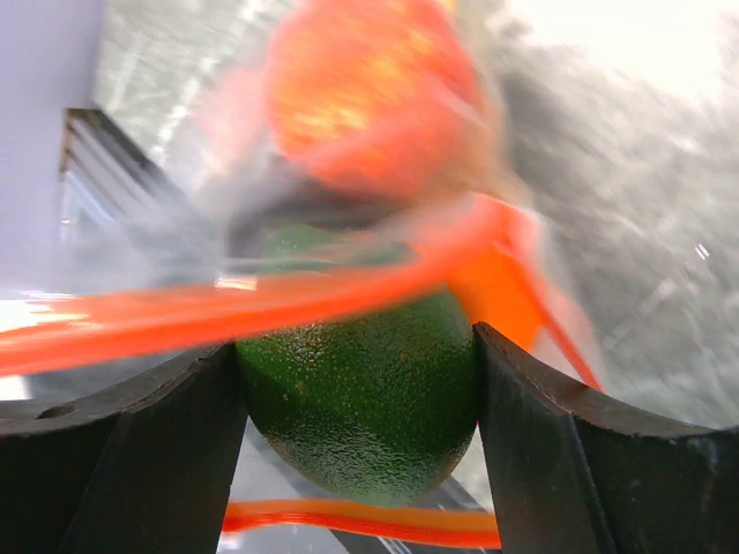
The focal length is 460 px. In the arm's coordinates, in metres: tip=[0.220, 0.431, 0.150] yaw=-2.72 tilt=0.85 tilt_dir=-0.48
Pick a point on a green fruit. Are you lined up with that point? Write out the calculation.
Green fruit: at (365, 403)
Spot straight below the gripper: (362, 330)
Gap right in the picture ≈ 0.028 m
Gap up in the picture ≈ -0.002 m
Picture right, in the arm's axes = (cos(yaw), sin(yaw)) = (cos(-2.72), sin(-2.72)) = (-0.912, -0.409)
Picture up, in the arm's axes = (-sin(yaw), cos(yaw)) = (0.409, -0.912)
Move = gap right · picture right + gap up · picture up = 0.028 · (-0.912, -0.409) + (-0.002) · (0.409, -0.912) = (-0.026, -0.010) m
Goal = tip + move = (0.220, 0.431) + (-0.026, -0.010) = (0.194, 0.421) m
Length of the move = √((-0.026)² + (-0.010)²) = 0.028 m
Lined up (within 0.02 m)? 0.028 ≥ 0.02, so no
